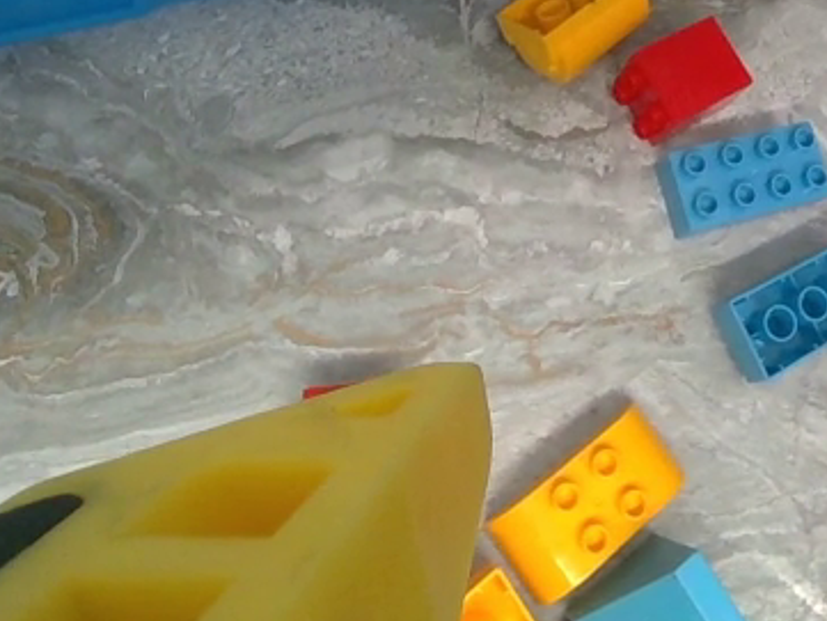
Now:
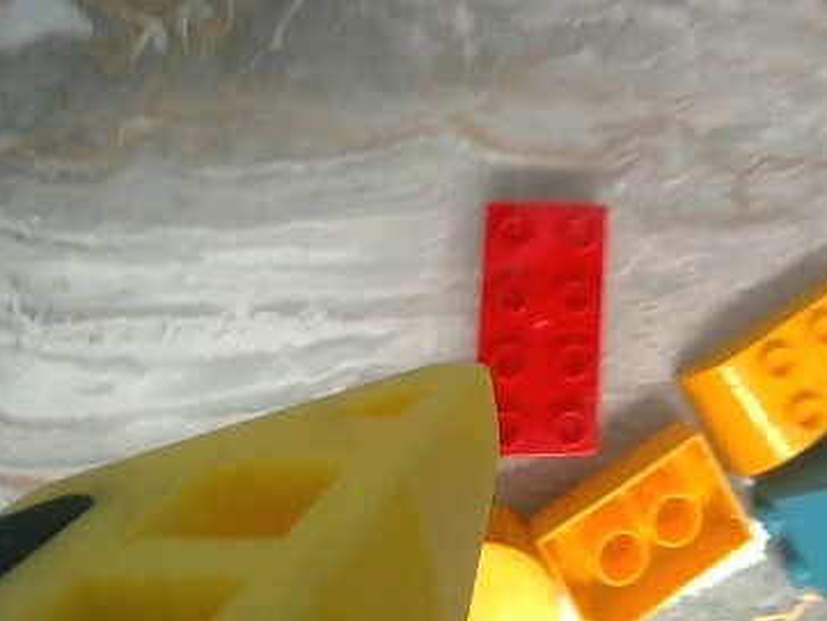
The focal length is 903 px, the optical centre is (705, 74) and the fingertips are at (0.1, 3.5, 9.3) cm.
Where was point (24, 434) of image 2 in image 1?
out of view
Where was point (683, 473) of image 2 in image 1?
[492, 607]
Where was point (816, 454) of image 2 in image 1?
[605, 573]
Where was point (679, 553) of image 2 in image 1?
out of view
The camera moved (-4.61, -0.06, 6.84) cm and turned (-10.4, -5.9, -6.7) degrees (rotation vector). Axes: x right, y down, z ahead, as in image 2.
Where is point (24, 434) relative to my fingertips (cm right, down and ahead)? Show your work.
Same point in image 1: out of view, so can't triangulate
Depth by eye ≈ 21.1 cm
Right of the camera ≈ -16.2 cm
Down from the camera ≈ 8.5 cm
From the fingertips = (right, down, depth) − fingertips = (-16.2, 8.5, 21.1) − (0.1, 3.5, 9.3) = (-16.3, 5.0, 11.8) cm
Is that point where the fingertips would close? no
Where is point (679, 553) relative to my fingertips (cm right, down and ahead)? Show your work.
Same point in image 1: out of view, so can't triangulate
Depth by eye ≈ 22.8 cm
Right of the camera = (x − centre x) × depth / focal length = (679 − 705) × 22.8 / 903 = -0.7 cm
Down from the camera = (y − centre y) × depth / focal length = (553 − 74) × 22.8 / 903 = 12.1 cm
From the fingertips = (right, down, depth) − fingertips = (-0.7, 12.1, 22.8) − (0.1, 3.5, 9.3) = (-0.8, 8.6, 13.5) cm
Is that point where the fingertips would close? no
